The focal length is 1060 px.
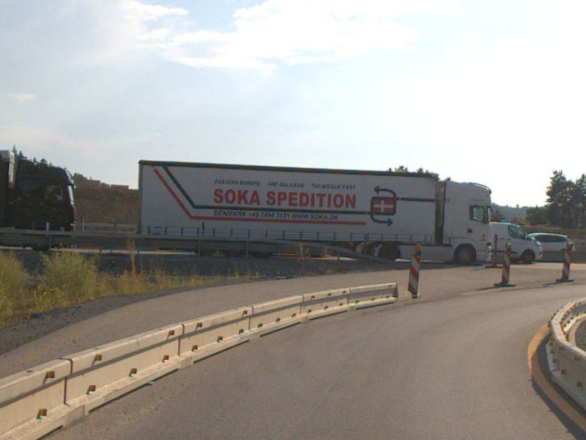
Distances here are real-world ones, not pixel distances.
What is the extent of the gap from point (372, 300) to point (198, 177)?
22421 millimetres

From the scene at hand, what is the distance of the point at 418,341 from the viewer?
1799 cm

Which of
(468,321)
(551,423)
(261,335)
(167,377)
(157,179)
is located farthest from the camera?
(157,179)

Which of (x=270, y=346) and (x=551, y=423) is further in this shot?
(x=270, y=346)

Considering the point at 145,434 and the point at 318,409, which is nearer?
the point at 145,434

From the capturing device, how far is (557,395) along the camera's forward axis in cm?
1169

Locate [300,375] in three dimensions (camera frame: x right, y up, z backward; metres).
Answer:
(0.09, -1.77, -12.69)

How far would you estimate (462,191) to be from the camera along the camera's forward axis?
49897 millimetres

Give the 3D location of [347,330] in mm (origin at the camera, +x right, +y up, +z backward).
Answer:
(1011, -1939, -19539)

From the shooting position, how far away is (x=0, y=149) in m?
46.1

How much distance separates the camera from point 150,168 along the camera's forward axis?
47337 millimetres

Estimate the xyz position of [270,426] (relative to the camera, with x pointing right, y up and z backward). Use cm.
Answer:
(-19, -168, -904)

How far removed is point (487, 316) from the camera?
83.3ft

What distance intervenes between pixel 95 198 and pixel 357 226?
27.5m

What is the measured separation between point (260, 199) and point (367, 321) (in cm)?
2663

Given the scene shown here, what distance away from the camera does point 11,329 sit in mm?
18297

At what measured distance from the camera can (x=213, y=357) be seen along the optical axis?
14246 millimetres

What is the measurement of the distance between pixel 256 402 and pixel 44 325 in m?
9.11

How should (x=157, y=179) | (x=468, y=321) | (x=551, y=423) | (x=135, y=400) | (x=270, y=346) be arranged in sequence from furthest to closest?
(x=157, y=179) > (x=468, y=321) > (x=270, y=346) > (x=135, y=400) > (x=551, y=423)

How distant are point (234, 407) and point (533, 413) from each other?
9.53 ft

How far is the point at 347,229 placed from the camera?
160 ft

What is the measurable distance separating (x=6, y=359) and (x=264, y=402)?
4105mm

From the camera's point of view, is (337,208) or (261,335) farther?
(337,208)
